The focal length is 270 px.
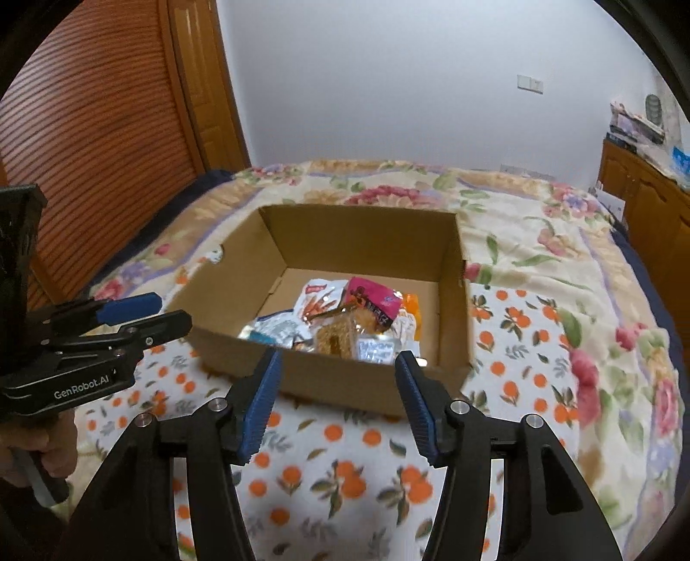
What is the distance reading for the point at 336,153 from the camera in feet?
5.489

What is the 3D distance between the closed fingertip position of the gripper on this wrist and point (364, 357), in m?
0.171

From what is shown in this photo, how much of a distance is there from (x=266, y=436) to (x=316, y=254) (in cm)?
29.3

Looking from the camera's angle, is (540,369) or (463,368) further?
(540,369)

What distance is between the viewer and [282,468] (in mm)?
232

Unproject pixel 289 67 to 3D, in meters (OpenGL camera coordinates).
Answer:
(-0.318, 1.444, -1.290)

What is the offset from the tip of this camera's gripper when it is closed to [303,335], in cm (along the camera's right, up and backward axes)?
(-4.5, -2.6, -20.1)

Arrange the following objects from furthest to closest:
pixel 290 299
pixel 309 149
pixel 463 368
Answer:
pixel 309 149, pixel 290 299, pixel 463 368

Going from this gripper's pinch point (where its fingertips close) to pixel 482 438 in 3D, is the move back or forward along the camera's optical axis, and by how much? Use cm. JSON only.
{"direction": "back", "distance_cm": 6.6}

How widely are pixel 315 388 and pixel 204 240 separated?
1.743 feet

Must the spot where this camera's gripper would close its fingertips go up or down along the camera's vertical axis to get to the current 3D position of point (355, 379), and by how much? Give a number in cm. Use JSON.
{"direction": "down", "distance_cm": 4.1}

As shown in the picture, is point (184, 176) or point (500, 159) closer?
point (184, 176)

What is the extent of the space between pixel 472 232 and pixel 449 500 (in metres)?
0.600

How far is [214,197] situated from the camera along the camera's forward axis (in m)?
0.755

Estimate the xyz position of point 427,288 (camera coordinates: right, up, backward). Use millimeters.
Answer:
(141, -4, -401)

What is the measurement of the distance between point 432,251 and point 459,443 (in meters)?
0.342

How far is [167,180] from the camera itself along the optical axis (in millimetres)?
732

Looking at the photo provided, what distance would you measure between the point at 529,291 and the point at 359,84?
1569 mm

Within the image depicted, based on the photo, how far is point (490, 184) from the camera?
710 mm

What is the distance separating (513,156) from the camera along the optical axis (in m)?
1.253

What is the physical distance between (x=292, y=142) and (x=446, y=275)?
176.5cm

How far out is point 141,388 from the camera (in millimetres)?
312

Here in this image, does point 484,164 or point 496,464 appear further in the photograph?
point 484,164

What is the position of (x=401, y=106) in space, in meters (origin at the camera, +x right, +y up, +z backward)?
(0.387, 1.091, -1.317)

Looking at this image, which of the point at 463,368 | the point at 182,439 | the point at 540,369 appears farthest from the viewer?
the point at 540,369

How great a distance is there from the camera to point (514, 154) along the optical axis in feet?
4.079

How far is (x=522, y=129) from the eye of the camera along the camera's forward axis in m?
1.107
